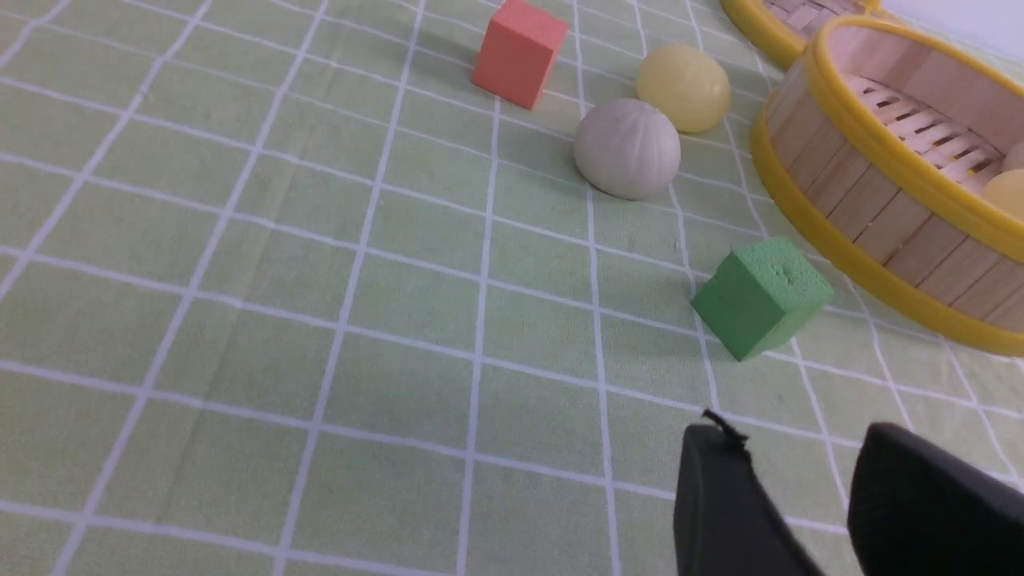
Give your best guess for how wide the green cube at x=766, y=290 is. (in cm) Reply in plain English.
From the image, the width of the green cube at x=766, y=290 is estimated at 4.8 cm.
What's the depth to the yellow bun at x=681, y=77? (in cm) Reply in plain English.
The distance from the camera to the yellow bun at x=681, y=77 is 38.8 cm.
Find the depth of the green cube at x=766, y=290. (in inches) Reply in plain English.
Measured from the camera, the green cube at x=766, y=290 is 11.0 in away.
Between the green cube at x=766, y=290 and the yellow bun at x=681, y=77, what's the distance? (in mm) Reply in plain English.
The distance of the green cube at x=766, y=290 from the yellow bun at x=681, y=77 is about 158 mm.
